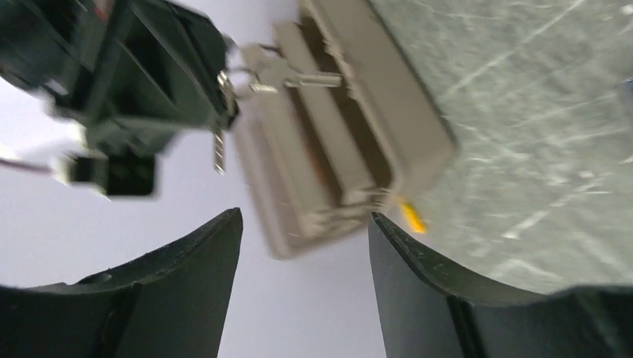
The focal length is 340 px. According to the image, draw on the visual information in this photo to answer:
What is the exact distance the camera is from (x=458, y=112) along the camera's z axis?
0.478 m

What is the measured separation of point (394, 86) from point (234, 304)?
0.533 meters

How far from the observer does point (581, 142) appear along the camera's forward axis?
0.308 metres

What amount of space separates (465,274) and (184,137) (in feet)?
2.949

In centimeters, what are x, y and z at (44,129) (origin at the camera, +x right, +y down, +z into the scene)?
(-66.9, -12.1, 83.8)

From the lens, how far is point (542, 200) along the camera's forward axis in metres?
0.380

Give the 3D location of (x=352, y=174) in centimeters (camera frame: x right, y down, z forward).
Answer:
(5.6, -0.7, 53.3)

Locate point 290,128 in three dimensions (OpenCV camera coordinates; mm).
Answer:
(-45, -90, 608)

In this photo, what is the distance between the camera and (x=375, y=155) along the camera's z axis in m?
0.553

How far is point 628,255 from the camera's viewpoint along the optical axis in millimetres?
303

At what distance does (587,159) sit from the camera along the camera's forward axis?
308mm

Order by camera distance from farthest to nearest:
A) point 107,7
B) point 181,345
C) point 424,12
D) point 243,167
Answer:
point 243,167 > point 424,12 > point 107,7 > point 181,345

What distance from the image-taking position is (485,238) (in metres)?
0.522

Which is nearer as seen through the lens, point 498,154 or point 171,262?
point 171,262

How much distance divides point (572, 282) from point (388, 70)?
1.237ft

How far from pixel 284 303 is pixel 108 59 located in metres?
0.620

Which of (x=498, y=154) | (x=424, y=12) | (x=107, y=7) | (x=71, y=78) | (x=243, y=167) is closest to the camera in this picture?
(x=107, y=7)

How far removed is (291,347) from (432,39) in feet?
1.981

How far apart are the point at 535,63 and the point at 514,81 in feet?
0.109

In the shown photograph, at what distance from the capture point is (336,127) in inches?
22.35

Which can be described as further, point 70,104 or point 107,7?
point 70,104

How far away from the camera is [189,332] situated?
0.090 meters

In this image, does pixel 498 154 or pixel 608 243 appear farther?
pixel 498 154
